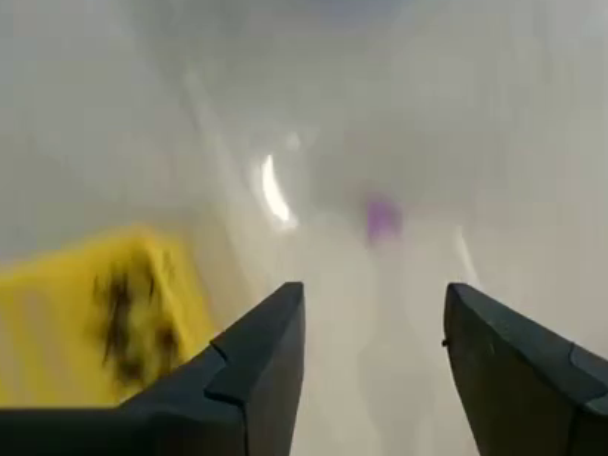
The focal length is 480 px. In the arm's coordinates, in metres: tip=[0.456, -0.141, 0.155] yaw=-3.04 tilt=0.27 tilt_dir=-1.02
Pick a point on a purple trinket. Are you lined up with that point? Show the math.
Purple trinket: pixel (380, 219)
Spot straight below the gripper: (394, 230)
Offset right in the image ≈ -0.007 m
Offset up in the image ≈ 0.006 m
Image right, in the arm's axes = (cos(yaw), sin(yaw)) = (cos(-3.04), sin(-3.04)) = (-0.995, -0.101)
Image up, in the arm's axes = (-sin(yaw), cos(yaw)) = (0.101, -0.995)
Move = offset right × image right + offset up × image up = -0.007 × (-0.995, -0.101) + 0.006 × (0.101, -0.995) = (0.008, -0.005) m
Goal = tip + move = (0.456, -0.141) + (0.008, -0.005) = (0.464, -0.146) m
Length of the move = √(0.008² + (-0.005)²) = 0.009 m
Lined up (within 0.02 m)? 0.009 < 0.02, so yes
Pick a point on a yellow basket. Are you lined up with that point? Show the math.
Yellow basket: pixel (78, 313)
Spot straight below the gripper: (394, 230)
Offset right in the image ≈ -0.178 m
Offset up in the image ≈ -0.050 m
Image right, in the arm's axes = (cos(yaw), sin(yaw)) = (cos(-3.04), sin(-3.04)) = (-0.995, -0.101)
Image up, in the arm's axes = (-sin(yaw), cos(yaw)) = (0.101, -0.995)
Move = offset right × image right + offset up × image up = -0.178 × (-0.995, -0.101) + (-0.050) × (0.101, -0.995) = (0.172, 0.068) m
Goal = tip + move = (0.456, -0.141) + (0.172, 0.068) = (0.628, -0.073) m
Length of the move = √(0.172² + 0.068²) = 0.185 m
Lined up (within 0.02 m)? 0.185 ≥ 0.02, so no
